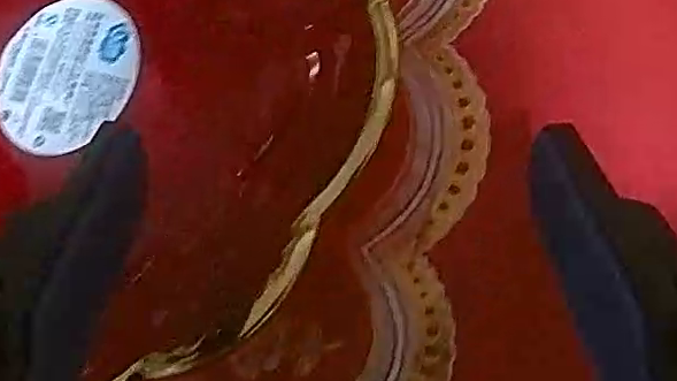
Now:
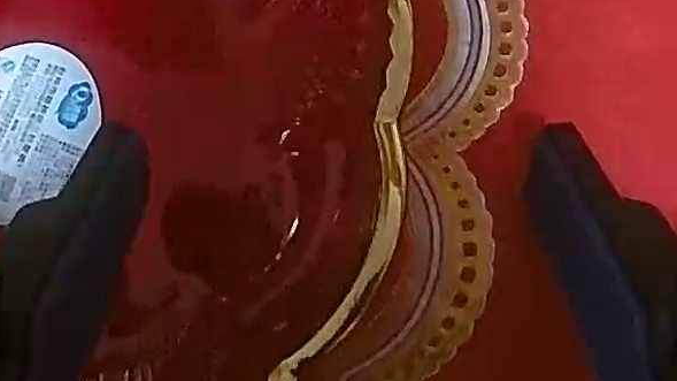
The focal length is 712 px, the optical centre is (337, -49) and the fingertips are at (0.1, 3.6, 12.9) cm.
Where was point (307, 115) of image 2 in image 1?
[312, 28]
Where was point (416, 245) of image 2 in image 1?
[419, 124]
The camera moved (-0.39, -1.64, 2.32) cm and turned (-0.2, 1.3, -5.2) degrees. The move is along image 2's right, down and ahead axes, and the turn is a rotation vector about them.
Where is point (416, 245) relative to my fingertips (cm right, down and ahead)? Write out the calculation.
In image 1: (419, 124)
Lens distortion: too large to triangulate
Depth by eye ≈ 12.0 cm
Right of the camera ≈ 1.4 cm
Down from the camera ≈ 5.3 cm
From the fingertips = (right, down, depth) − fingertips = (1.4, 5.3, 12.0) − (0.1, 3.6, 12.9) = (1.3, 1.7, -0.9) cm
Between the fingers? maybe
